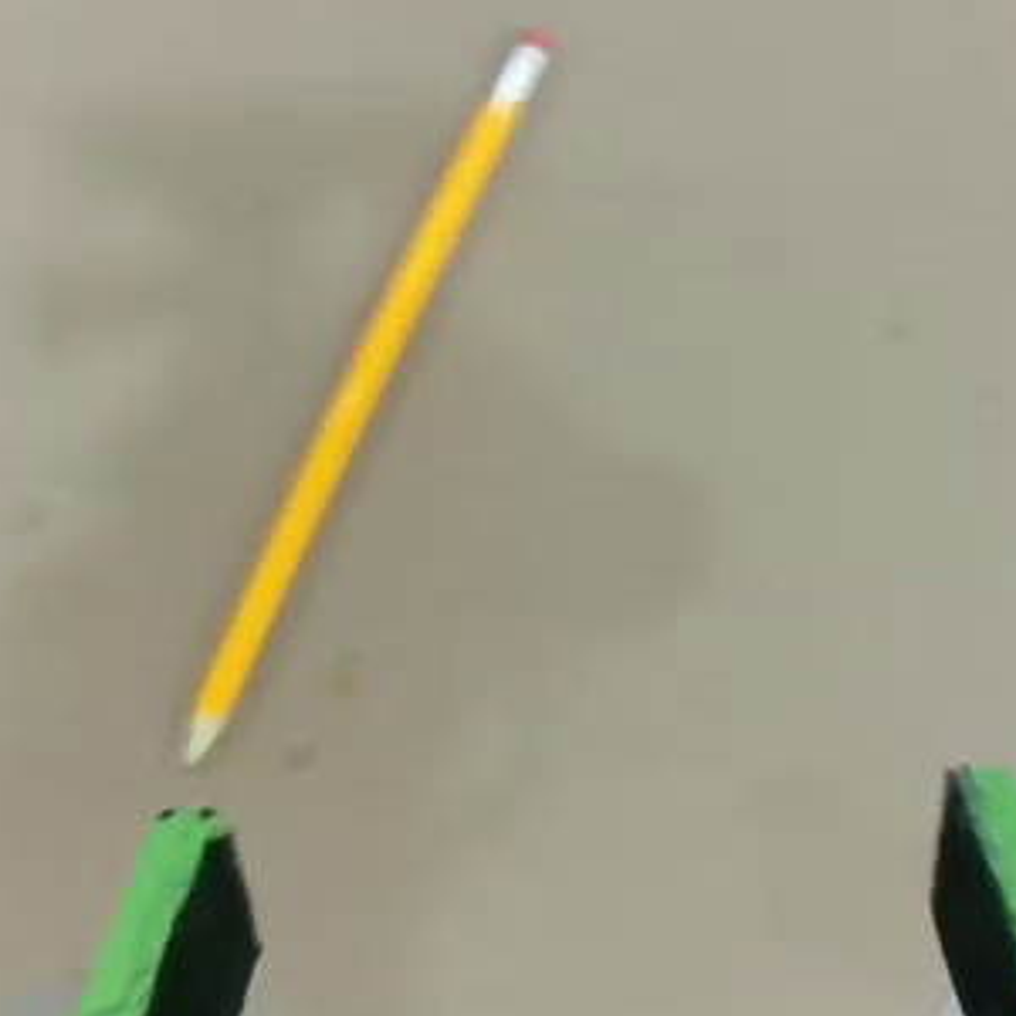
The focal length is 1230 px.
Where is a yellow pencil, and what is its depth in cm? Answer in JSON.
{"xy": [428, 252], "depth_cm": 25.9}
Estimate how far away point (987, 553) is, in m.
0.328
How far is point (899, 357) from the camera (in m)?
0.305
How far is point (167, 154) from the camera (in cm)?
23.7
